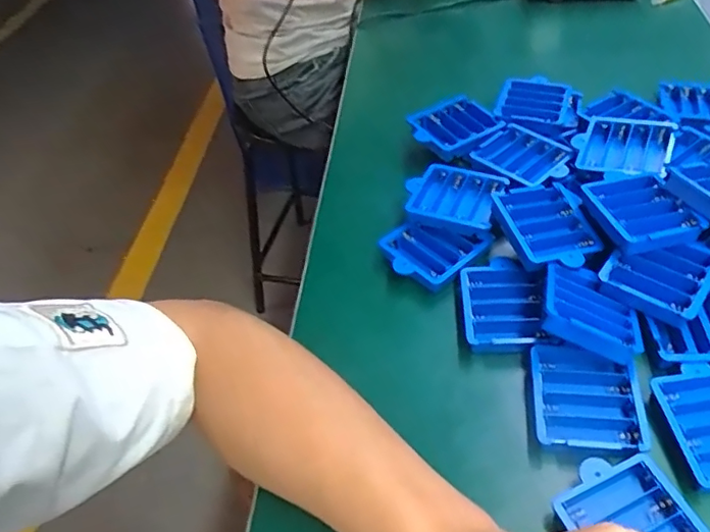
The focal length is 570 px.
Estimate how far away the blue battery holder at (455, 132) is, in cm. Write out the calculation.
Edge pixels: (418, 142), (491, 112)
Physical size: about 7.4 cm
Size in pixels = sqrt((491 - 418)^2 + (142 - 112)^2) = 79 px
Distance = focal length * physical size / size in pixels = 570 * 7.4 / 79 = 53.4 cm
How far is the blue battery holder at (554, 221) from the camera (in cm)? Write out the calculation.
Edge pixels: (526, 187), (575, 267)
Physical size: about 7.0 cm
Size in pixels = sqrt((575 - 526)^2 + (267 - 187)^2) = 94 px
Distance = focal length * physical size / size in pixels = 570 * 7.0 / 94 = 42.4 cm
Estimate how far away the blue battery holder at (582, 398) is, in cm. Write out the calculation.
Edge pixels: (531, 398), (643, 398)
Physical size: about 6.9 cm
Size in pixels = 643 - 531 = 112 px
Distance = focal length * physical size / size in pixels = 570 * 6.9 / 112 = 35.1 cm
